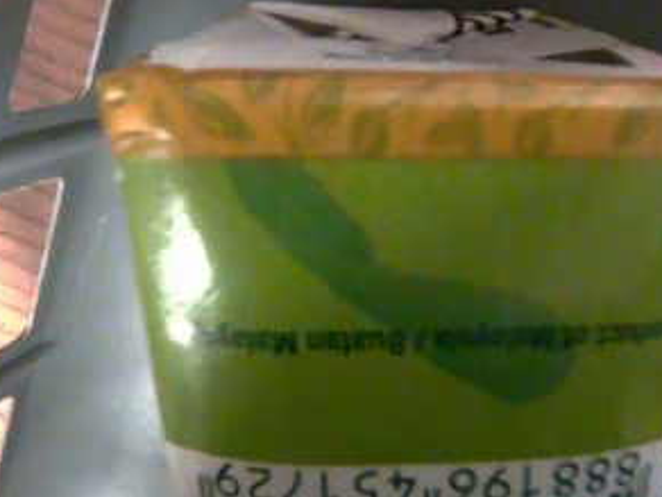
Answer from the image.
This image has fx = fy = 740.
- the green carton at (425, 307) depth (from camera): 4.9 cm.
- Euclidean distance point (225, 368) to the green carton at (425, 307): 1.5 cm.
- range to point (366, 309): 5.0 cm.
